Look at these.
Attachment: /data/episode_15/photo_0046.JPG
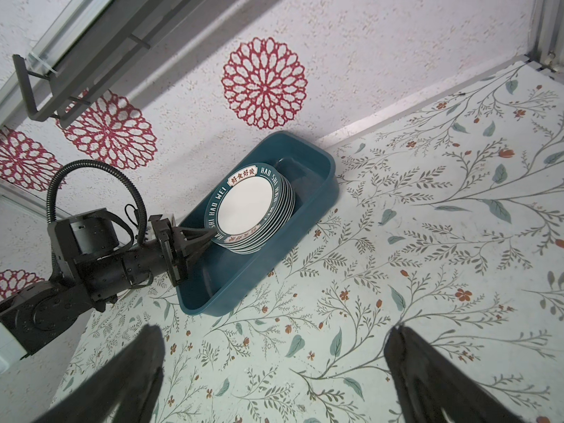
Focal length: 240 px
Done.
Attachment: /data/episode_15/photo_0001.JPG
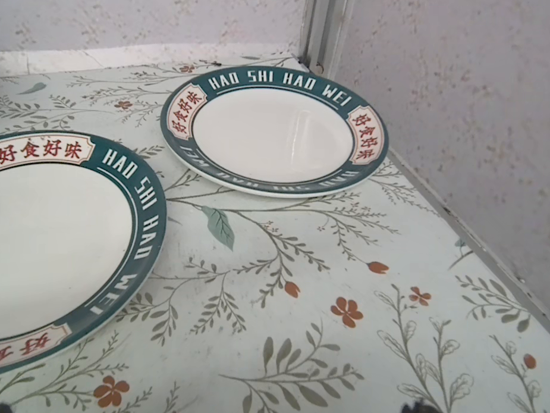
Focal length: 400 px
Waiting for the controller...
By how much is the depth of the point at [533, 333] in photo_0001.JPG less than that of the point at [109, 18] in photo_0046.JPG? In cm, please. 10.9
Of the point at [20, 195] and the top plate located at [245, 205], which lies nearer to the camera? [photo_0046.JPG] top plate located at [245, 205]
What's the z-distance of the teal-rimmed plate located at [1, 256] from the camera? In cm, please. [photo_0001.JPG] 21.5
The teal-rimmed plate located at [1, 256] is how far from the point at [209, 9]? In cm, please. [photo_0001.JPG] 35.1
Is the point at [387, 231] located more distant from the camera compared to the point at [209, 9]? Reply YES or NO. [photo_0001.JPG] NO
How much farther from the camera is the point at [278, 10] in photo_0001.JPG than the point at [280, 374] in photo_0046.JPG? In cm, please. 15.9
